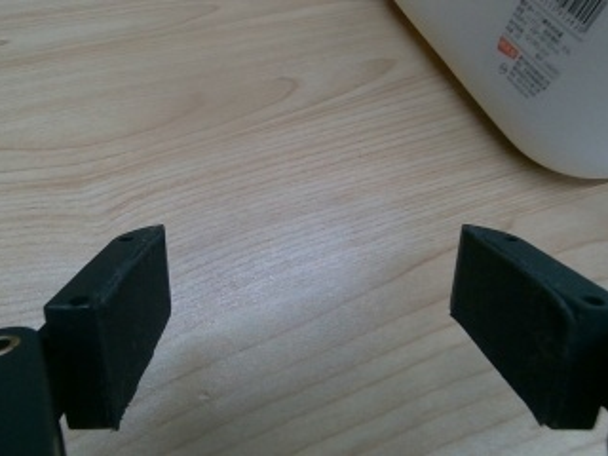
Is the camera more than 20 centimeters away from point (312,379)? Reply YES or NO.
NO

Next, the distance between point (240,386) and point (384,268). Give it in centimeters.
6.0 centimeters

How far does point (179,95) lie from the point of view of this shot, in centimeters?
16.8 centimeters

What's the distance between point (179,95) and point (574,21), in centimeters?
13.8 centimeters

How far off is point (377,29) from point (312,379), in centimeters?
17.3 centimeters

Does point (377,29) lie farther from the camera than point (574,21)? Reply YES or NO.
YES

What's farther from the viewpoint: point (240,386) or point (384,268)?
point (384,268)

